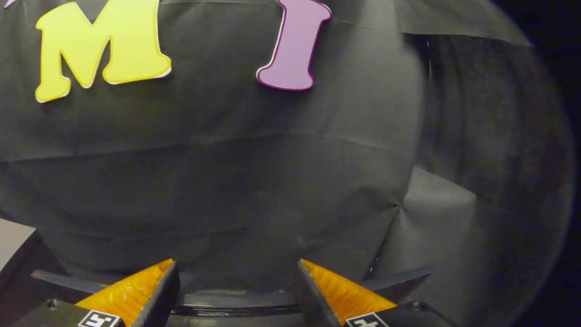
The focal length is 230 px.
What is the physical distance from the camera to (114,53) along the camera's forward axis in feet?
0.967

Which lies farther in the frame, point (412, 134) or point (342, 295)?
point (412, 134)

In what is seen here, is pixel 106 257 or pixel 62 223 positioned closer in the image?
pixel 62 223

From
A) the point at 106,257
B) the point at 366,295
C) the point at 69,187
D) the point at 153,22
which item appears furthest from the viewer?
the point at 106,257

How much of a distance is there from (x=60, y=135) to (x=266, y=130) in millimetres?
511

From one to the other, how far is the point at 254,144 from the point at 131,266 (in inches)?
26.53

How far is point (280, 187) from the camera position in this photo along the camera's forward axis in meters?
0.612

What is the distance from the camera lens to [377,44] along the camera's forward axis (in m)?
0.461

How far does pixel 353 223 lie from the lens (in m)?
0.622

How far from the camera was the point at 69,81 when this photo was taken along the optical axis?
0.269m

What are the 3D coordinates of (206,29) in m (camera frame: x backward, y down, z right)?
(-0.358, -0.317, -0.148)

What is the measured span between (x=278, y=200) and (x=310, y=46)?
1.547 feet

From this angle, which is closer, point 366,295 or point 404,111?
point 366,295

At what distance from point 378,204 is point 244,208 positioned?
1.224 ft

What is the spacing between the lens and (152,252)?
58.3 cm

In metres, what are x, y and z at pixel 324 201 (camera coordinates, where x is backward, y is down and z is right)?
(-0.623, 0.120, 0.098)

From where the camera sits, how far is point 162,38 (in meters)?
0.329

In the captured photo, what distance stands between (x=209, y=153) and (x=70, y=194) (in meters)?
0.426

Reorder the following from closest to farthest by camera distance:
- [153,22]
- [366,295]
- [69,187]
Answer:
[366,295] < [153,22] < [69,187]

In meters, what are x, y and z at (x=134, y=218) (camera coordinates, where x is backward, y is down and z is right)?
(-0.500, 0.170, -0.424)

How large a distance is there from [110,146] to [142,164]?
94 millimetres

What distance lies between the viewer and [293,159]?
58.2 centimetres

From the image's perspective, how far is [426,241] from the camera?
1.571 feet
